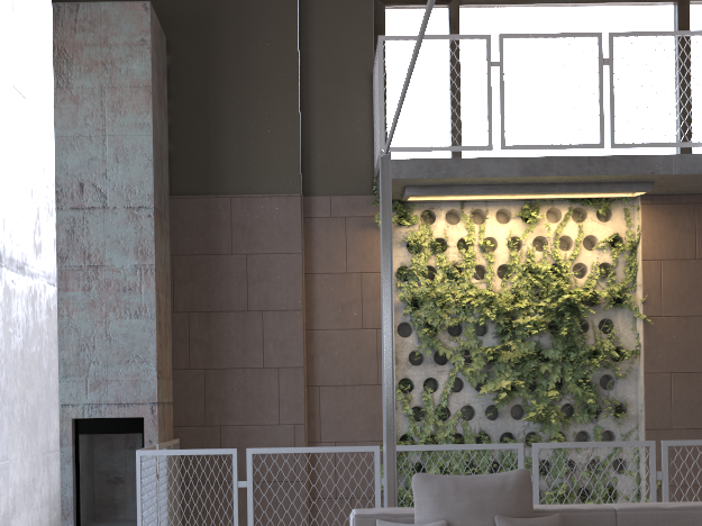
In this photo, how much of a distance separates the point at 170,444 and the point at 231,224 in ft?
6.70

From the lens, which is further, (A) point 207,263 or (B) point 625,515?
(A) point 207,263

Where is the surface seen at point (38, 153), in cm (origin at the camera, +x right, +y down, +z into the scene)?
(-66, -23, 211)

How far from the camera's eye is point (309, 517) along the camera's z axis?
855 cm

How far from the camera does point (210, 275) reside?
8.69 meters

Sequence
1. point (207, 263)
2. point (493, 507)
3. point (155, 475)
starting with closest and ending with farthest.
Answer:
1. point (493, 507)
2. point (155, 475)
3. point (207, 263)

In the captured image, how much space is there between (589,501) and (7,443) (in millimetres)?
7568

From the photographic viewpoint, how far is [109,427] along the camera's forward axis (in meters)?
7.79

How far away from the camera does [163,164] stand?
8.53 meters

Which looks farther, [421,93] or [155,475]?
[421,93]

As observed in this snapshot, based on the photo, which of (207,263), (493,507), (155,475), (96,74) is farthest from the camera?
(207,263)

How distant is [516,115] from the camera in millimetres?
9264

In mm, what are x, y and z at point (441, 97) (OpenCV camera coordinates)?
(823, -1482, 9260)

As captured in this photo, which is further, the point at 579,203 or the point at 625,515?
the point at 579,203

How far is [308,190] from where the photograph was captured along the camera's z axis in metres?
8.96

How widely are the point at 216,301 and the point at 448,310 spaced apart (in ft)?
6.86

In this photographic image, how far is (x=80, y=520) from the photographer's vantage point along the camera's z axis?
303 inches

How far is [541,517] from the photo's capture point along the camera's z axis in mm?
4401

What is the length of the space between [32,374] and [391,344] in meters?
3.72

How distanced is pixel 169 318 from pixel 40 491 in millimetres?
6591

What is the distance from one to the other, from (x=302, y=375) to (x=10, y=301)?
22.3 feet

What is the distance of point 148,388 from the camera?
7.76 meters

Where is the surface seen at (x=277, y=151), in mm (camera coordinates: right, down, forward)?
(-646, -968, 8877)
